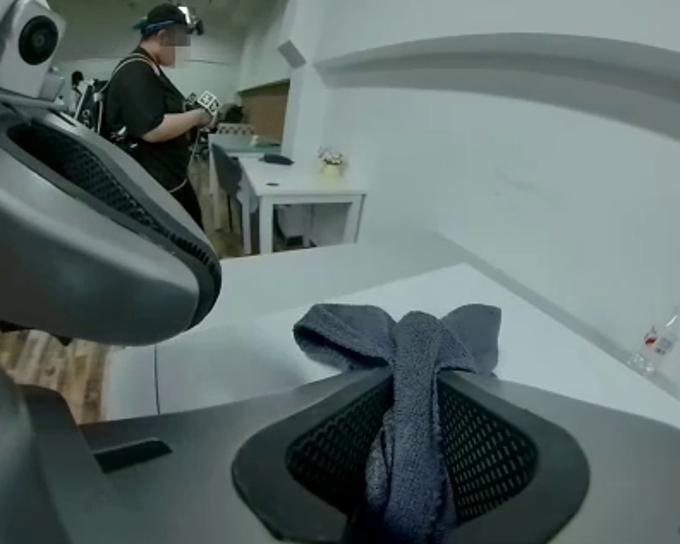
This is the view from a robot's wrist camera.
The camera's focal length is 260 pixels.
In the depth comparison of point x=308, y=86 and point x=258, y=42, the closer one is point x=308, y=86.
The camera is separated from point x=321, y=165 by 1.56 m.
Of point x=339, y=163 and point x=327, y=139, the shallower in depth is point x=339, y=163.
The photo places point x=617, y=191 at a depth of 0.39 m.
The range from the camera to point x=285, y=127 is 2.04 m.
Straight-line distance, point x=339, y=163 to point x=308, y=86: 0.73 m.
